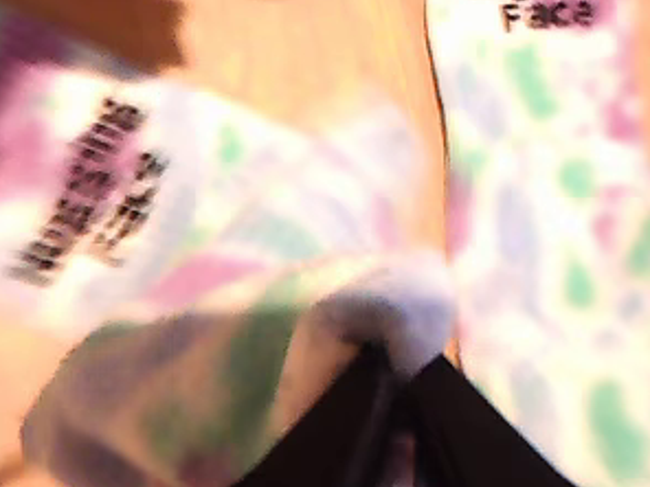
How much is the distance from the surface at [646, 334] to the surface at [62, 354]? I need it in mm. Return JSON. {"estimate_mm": 166}
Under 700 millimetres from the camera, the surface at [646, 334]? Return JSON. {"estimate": true}
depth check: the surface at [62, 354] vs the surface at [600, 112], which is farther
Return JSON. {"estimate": "surface at [600, 112]"}
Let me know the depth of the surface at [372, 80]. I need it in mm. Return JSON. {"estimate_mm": 307}
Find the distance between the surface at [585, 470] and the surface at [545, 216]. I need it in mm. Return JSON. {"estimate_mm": 78}
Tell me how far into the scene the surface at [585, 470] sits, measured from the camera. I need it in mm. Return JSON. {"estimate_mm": 285}
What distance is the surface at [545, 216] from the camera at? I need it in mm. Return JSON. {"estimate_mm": 312}
